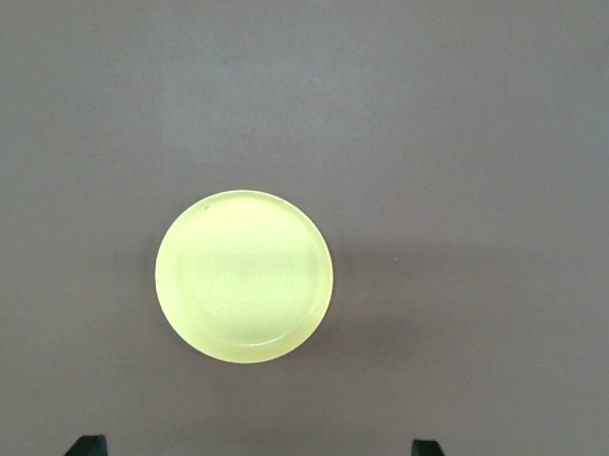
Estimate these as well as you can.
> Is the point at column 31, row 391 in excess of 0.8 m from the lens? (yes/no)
No.
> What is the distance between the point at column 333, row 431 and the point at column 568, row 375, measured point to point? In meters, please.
The distance separating the point at column 333, row 431 and the point at column 568, row 375 is roughly 0.277 m.
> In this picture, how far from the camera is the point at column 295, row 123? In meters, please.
From the lens, the point at column 295, row 123 is about 0.539 m away.
